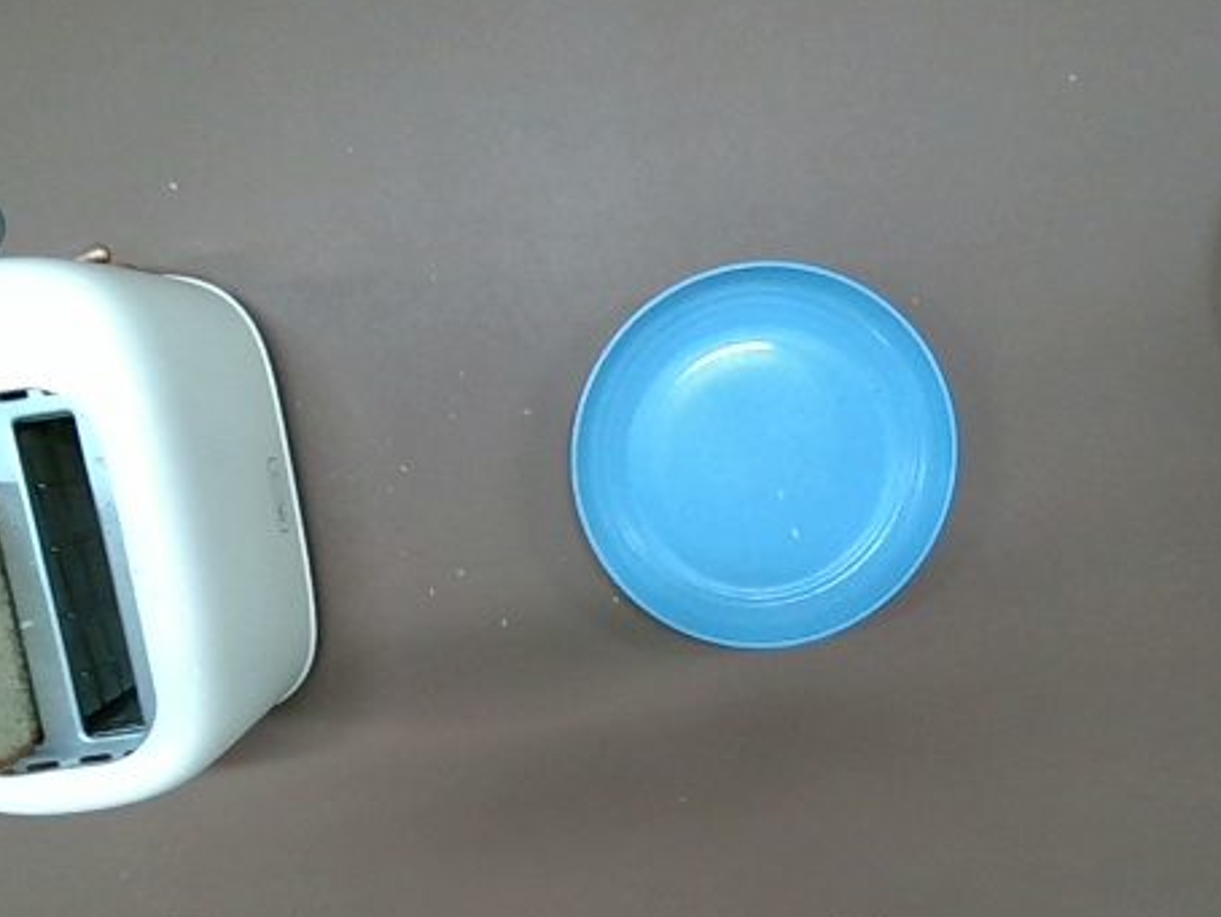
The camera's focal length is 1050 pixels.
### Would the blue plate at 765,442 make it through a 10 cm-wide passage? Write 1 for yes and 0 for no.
0

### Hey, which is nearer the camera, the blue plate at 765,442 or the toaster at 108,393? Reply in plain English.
The toaster is nearer the lens.

